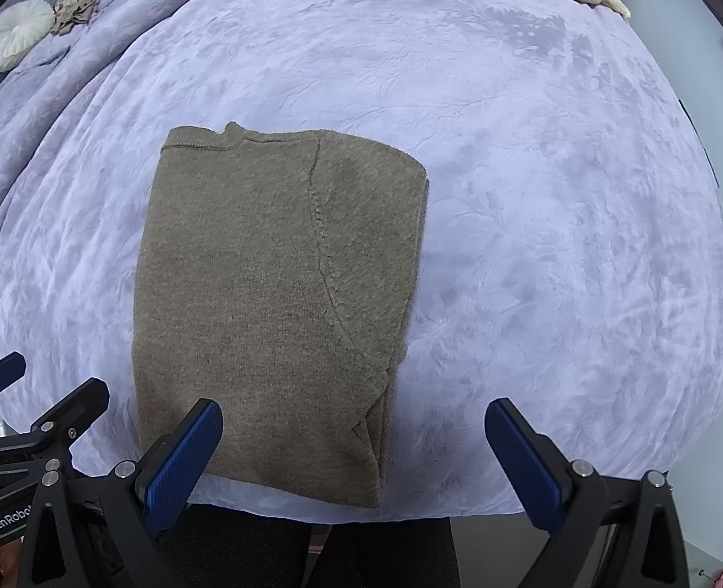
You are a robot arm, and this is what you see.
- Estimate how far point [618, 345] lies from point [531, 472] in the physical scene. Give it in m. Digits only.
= 0.241
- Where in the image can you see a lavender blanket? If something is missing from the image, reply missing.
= [537, 194]
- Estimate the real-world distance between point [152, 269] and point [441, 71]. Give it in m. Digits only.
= 0.336
